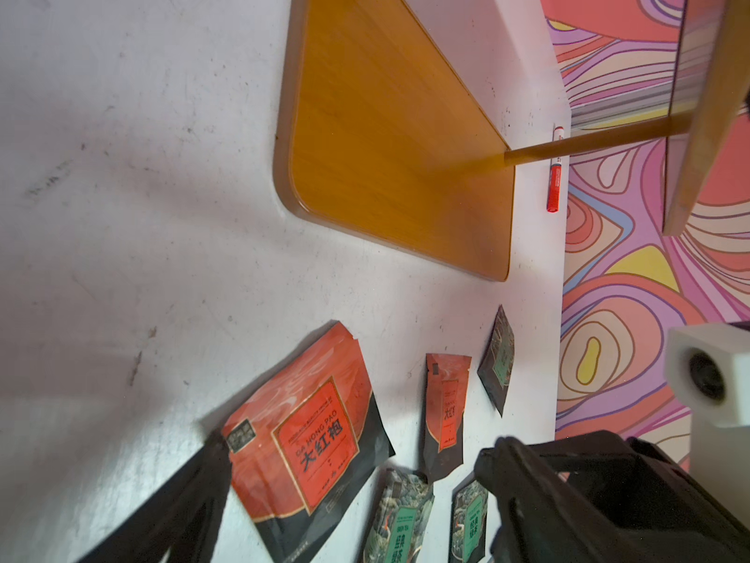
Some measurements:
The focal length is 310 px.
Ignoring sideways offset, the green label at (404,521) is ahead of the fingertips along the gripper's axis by 2 in.
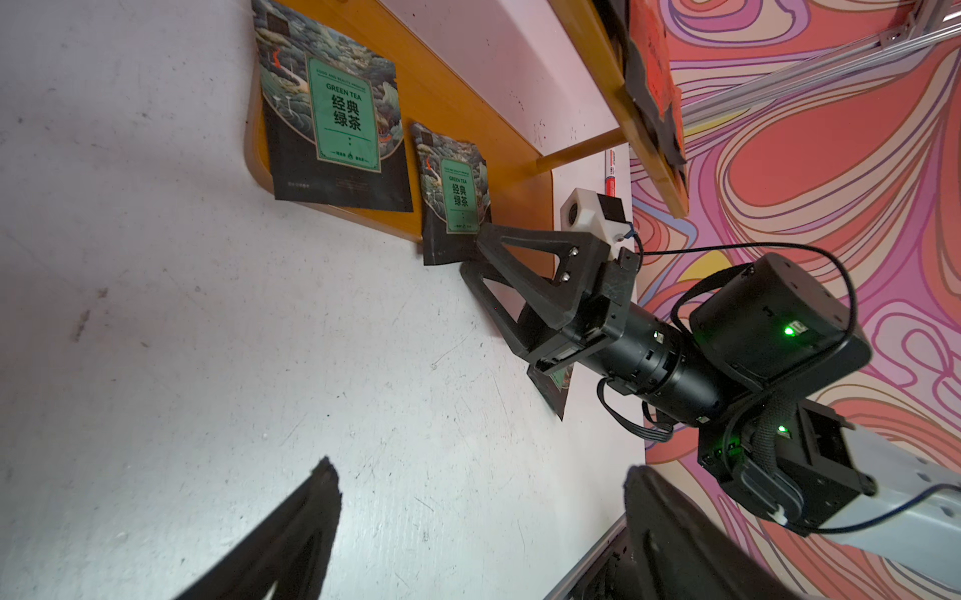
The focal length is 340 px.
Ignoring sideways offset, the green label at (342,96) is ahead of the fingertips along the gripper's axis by 6 in.
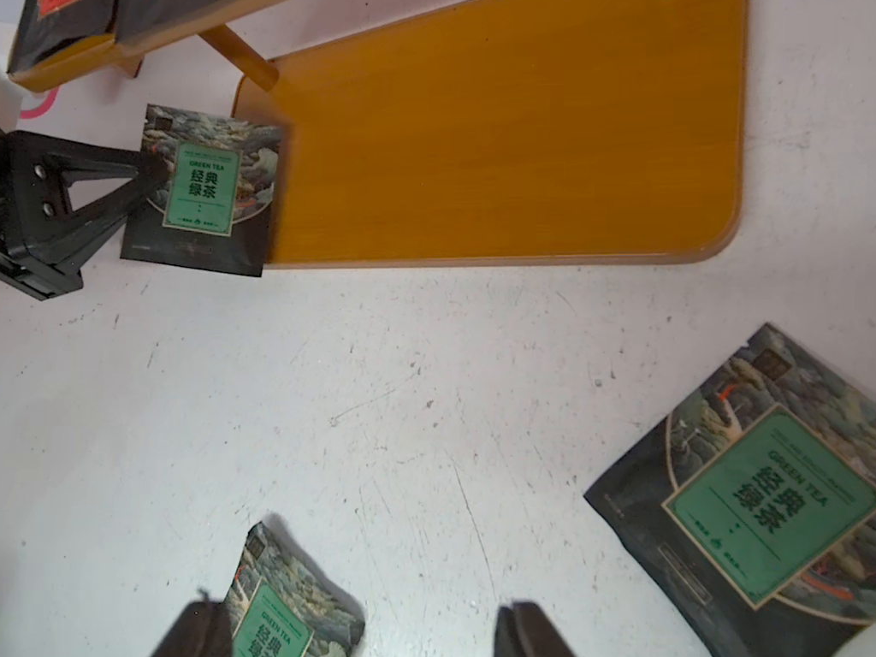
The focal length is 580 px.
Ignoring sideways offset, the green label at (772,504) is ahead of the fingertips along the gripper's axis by 3 in.
